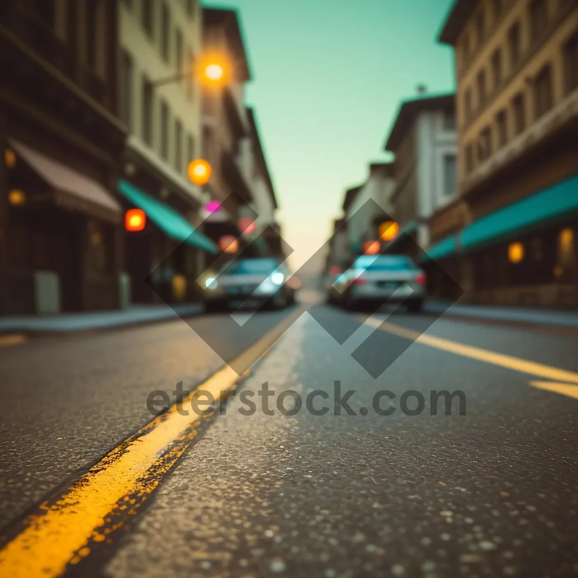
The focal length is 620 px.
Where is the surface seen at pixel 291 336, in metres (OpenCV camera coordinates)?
(0.04, 0.78, 10.14)

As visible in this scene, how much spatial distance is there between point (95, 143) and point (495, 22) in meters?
17.3

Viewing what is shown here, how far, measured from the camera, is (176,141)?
93.8ft

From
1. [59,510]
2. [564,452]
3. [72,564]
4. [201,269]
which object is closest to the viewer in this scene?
[72,564]

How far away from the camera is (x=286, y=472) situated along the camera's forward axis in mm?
2508

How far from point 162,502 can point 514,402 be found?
277 cm

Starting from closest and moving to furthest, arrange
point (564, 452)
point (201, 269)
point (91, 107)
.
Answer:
1. point (564, 452)
2. point (91, 107)
3. point (201, 269)

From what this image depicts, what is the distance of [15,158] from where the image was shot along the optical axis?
13.5m

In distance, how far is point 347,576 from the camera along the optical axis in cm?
155

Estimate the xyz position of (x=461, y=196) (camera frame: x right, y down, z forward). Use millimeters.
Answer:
(8282, -4430, 29461)

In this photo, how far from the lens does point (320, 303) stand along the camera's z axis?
3265 cm

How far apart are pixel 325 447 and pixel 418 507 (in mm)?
915

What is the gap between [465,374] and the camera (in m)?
5.50

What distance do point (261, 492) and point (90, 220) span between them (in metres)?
16.7

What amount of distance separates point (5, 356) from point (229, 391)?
12.3 ft

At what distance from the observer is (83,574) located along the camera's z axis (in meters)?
1.57

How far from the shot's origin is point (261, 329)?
1196 centimetres

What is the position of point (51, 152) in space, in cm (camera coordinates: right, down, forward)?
(-588, -337, 1546)

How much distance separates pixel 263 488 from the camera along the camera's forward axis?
7.54 ft

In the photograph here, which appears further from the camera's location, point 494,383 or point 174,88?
point 174,88

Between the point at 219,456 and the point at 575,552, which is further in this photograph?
the point at 219,456

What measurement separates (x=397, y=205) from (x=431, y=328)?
129 feet

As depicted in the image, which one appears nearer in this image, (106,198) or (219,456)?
(219,456)
